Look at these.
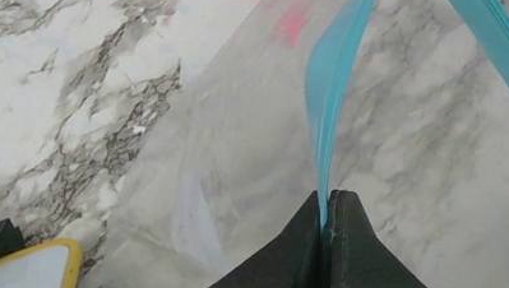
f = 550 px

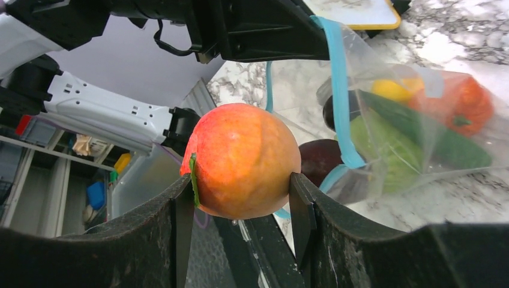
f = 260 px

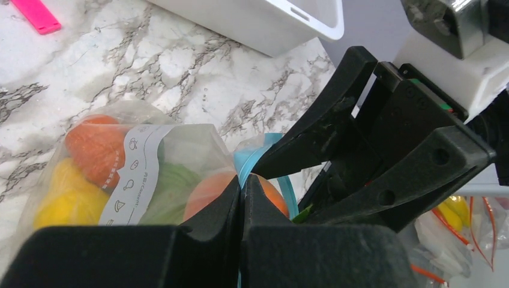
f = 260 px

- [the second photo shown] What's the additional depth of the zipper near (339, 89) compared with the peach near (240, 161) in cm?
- approximately 5.2 cm
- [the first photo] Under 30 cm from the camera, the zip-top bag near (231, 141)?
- no
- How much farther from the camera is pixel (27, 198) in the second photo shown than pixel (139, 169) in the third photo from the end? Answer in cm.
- 180.3 cm
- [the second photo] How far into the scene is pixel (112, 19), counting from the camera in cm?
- approximately 60.7 cm
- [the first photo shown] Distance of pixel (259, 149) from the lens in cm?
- approximately 40.5 cm
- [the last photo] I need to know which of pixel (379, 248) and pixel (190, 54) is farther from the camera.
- pixel (190, 54)
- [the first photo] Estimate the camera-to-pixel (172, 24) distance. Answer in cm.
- approximately 42.4 cm
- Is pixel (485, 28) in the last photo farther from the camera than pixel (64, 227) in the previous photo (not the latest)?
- no
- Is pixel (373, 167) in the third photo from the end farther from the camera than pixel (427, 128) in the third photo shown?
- yes
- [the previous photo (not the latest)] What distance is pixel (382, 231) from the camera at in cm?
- approximately 6.7 cm
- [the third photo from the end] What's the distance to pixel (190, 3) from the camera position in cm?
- approximately 42.7 cm
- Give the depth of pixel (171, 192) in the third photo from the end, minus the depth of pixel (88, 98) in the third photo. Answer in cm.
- 6.6 cm
